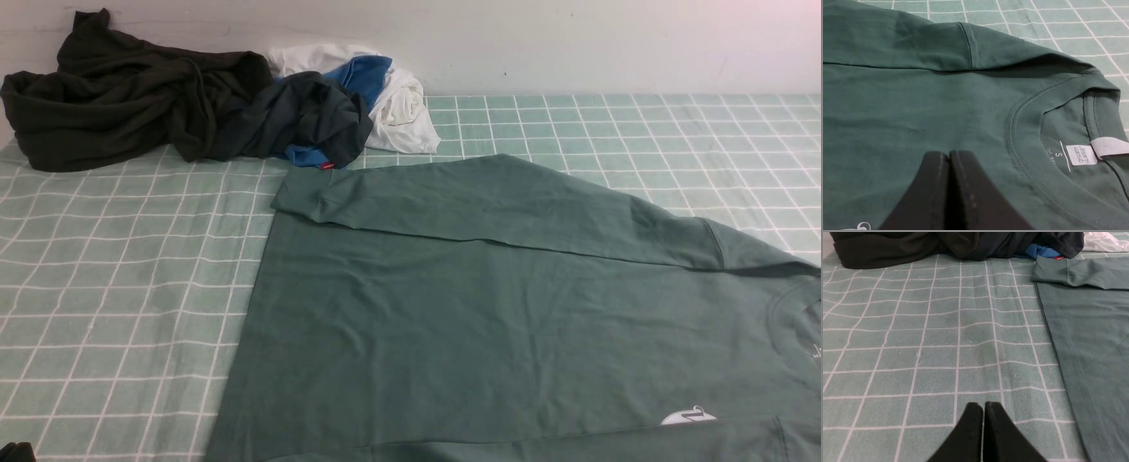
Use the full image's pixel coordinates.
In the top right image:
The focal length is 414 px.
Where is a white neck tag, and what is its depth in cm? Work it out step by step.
Location: (1081, 154)
Opposite edges: (1068, 155), (1094, 154)
Apparent size = √((1094 − 1068)² + (155 − 154)²) = 26 px
True size ≈ 2.0 cm
Depth = focal length × true size ÷ apparent size = 414 × 2.0 ÷ 26 = 31.8 cm
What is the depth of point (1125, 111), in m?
0.364
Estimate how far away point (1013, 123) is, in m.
0.355
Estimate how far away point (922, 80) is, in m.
0.409
